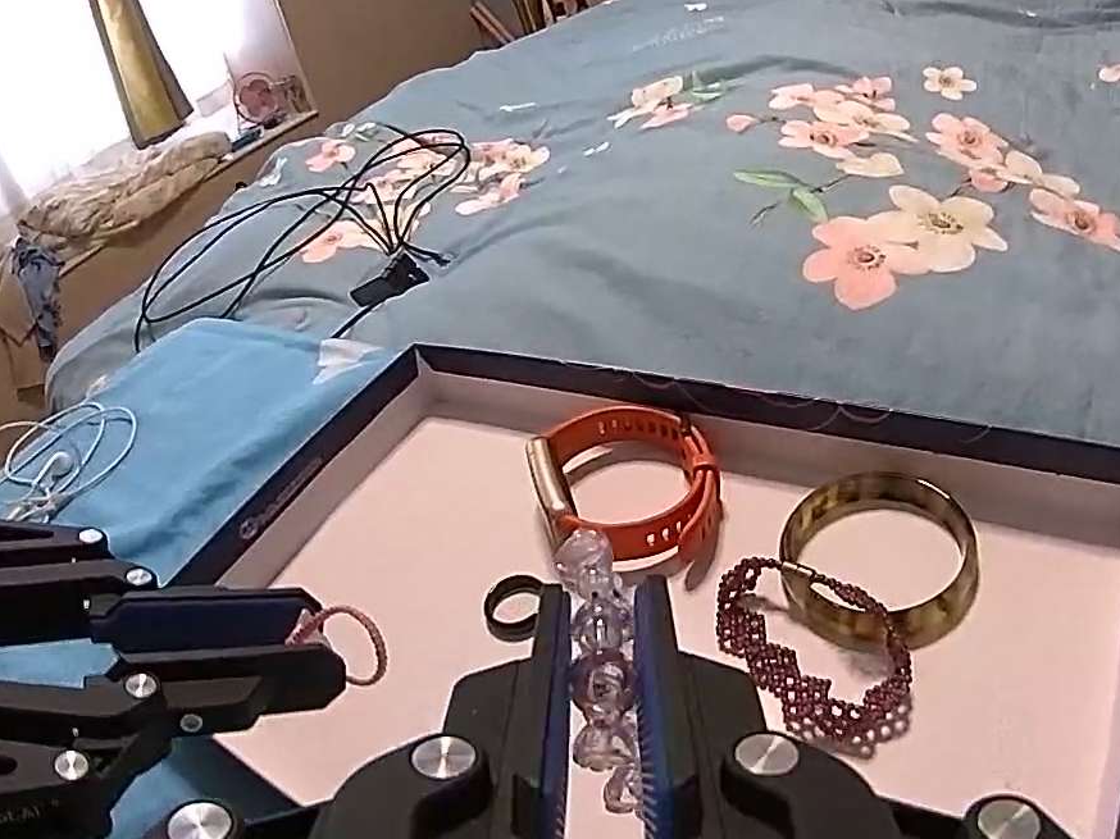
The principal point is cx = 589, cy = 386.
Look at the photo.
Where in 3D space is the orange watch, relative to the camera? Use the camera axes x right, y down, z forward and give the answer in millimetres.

(27, 37, 247)

